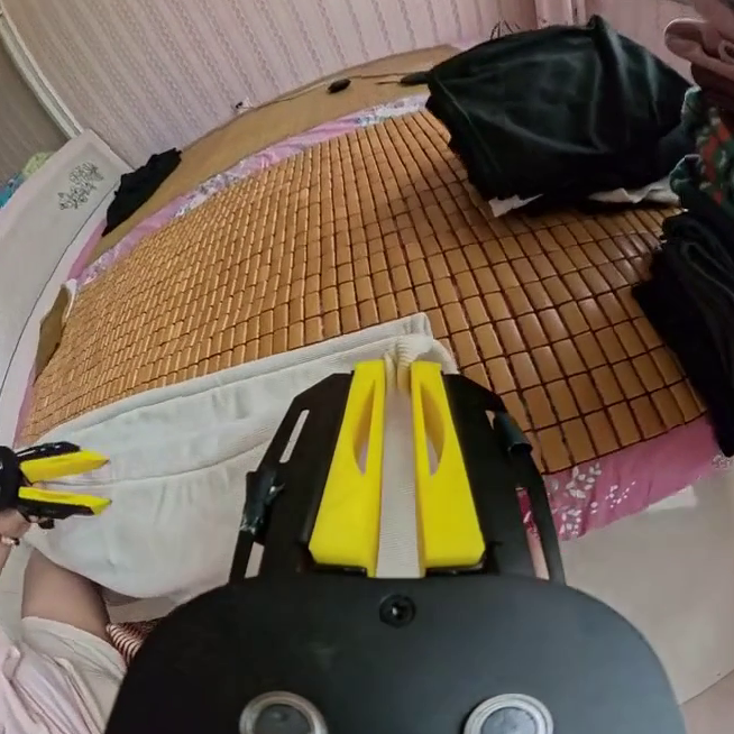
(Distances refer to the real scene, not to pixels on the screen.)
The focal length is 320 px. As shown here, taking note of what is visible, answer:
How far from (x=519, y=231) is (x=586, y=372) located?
202 millimetres

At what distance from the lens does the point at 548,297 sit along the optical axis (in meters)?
0.29

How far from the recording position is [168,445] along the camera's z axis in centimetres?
36.5

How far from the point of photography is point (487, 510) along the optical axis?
0.211 ft

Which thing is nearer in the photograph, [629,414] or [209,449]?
[629,414]

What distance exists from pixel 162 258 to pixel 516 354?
0.81 metres

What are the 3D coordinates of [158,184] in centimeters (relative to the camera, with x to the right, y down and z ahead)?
(-97.8, -82.2, 114.6)

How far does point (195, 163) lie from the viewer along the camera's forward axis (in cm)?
106.5

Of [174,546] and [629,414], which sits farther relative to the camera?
[174,546]

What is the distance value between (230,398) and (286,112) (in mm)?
1202

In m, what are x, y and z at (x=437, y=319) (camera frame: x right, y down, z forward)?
(0.074, -0.051, 0.329)

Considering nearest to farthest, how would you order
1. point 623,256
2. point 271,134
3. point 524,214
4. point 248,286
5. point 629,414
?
point 629,414, point 623,256, point 524,214, point 248,286, point 271,134

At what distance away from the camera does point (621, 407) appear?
8.80 inches

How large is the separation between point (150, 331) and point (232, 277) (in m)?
0.21

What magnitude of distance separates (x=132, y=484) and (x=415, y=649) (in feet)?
1.58

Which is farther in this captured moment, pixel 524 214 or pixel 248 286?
pixel 248 286

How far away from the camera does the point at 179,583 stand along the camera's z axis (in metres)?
0.28

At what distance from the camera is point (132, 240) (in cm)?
87.3

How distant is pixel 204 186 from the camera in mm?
833

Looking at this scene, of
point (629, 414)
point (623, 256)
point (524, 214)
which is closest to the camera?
point (629, 414)

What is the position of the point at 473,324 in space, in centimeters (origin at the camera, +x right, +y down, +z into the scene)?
(10.9, -4.4, 31.1)

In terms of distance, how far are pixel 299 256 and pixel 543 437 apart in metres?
0.41

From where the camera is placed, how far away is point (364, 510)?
2.70 inches
